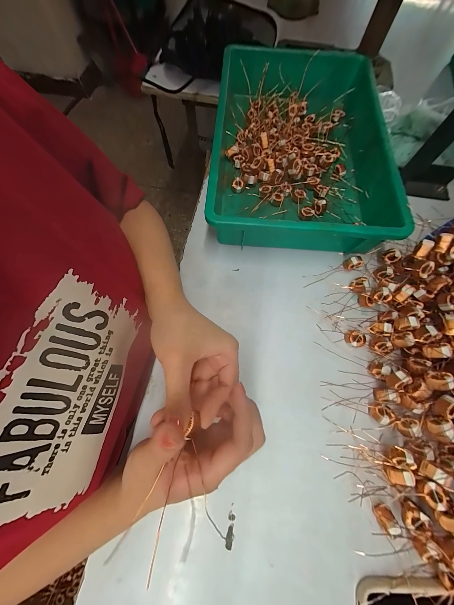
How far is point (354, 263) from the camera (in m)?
0.327
